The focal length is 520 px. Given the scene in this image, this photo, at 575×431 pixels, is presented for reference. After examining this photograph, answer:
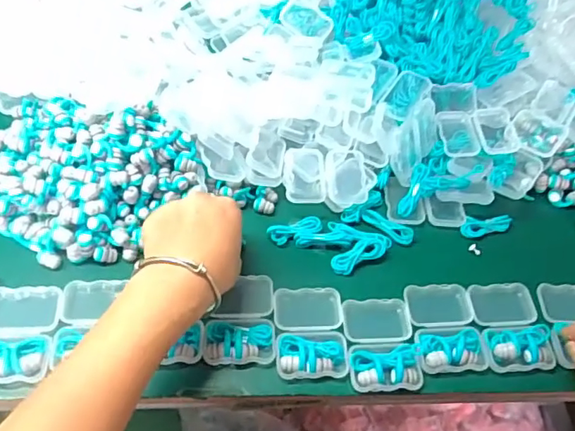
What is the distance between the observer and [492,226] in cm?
50.6

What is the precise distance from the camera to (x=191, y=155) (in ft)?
1.567

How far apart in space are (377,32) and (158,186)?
0.965ft

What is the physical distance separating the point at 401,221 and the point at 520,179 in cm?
14.3

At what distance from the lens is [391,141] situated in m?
0.518

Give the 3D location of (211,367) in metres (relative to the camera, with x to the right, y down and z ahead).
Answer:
(-0.059, 0.118, 0.404)

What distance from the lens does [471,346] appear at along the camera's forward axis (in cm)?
42.3

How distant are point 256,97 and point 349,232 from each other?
18.1cm

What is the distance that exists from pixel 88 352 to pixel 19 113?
331mm

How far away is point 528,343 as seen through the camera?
42.6cm

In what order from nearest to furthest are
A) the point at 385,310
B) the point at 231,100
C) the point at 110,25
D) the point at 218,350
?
the point at 218,350, the point at 385,310, the point at 231,100, the point at 110,25

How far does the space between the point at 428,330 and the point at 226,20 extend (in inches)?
17.64

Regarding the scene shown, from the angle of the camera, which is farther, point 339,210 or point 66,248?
point 339,210

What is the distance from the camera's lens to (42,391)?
289 millimetres

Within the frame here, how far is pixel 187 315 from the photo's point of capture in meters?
0.335

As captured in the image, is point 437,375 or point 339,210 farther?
point 339,210

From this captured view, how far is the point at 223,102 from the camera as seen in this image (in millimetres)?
553

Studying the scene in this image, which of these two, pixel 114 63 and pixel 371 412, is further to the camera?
pixel 371 412

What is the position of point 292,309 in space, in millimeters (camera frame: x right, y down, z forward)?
(4, 80, 445)

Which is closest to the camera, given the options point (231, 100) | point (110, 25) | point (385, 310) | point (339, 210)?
point (385, 310)

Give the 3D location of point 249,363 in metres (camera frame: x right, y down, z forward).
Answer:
(-0.029, 0.114, 0.405)

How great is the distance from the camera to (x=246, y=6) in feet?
2.208

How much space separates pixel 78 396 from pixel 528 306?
36.9 cm
